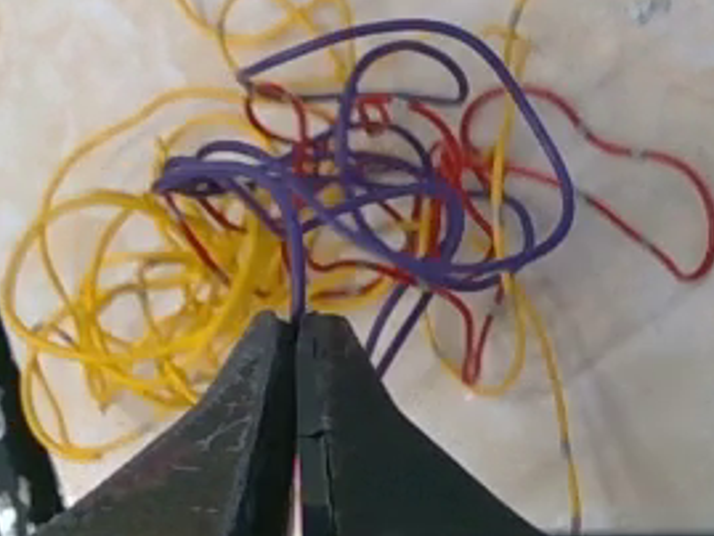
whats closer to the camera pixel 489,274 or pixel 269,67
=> pixel 489,274
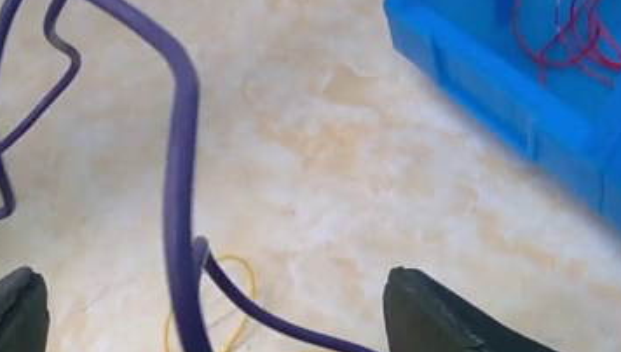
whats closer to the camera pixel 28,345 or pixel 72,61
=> pixel 28,345
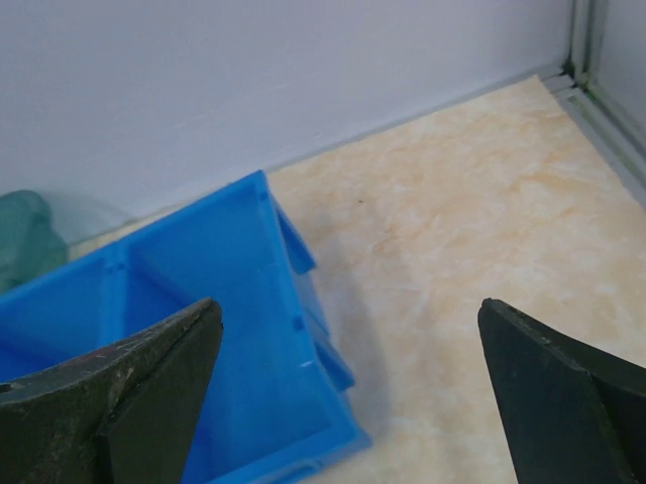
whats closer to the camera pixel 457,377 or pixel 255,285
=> pixel 457,377
